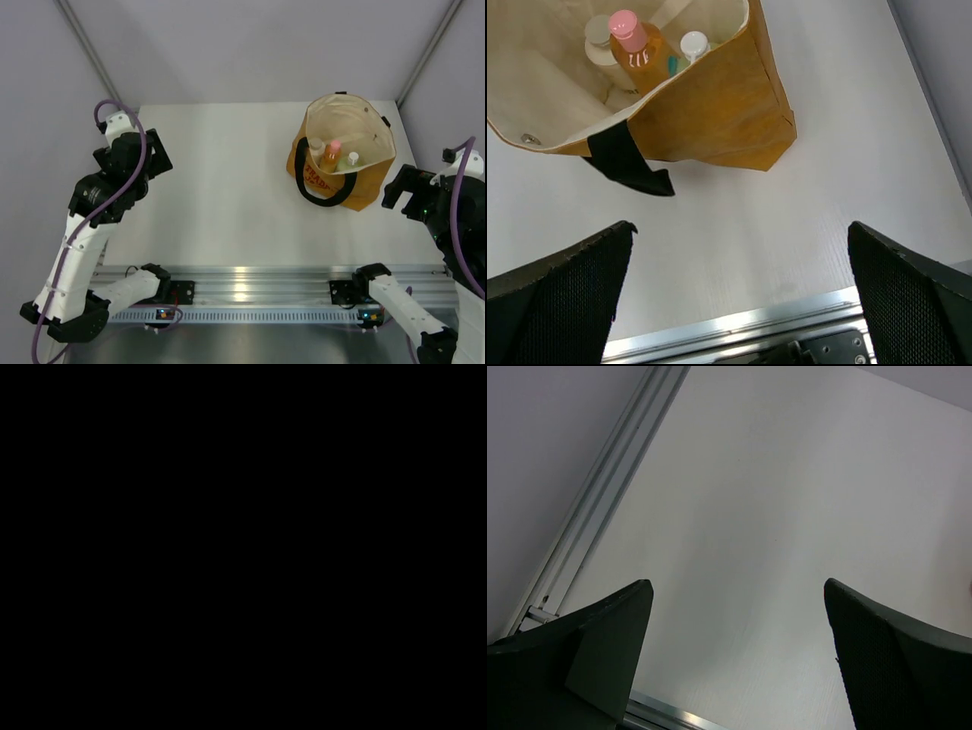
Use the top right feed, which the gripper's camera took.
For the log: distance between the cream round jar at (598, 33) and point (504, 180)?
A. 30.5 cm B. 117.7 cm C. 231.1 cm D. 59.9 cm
A
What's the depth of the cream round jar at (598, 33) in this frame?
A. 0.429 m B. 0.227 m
A
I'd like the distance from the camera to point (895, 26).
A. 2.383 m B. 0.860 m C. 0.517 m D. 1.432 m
C
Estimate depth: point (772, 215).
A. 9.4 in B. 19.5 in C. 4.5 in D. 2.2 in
B
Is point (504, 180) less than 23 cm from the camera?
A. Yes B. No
B
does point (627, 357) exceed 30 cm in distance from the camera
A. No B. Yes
B
